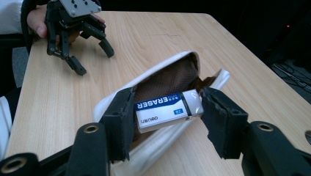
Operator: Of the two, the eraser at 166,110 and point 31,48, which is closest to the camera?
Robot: The eraser at 166,110
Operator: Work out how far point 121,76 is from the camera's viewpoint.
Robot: Around 34.2cm
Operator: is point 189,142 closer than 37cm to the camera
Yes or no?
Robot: Yes
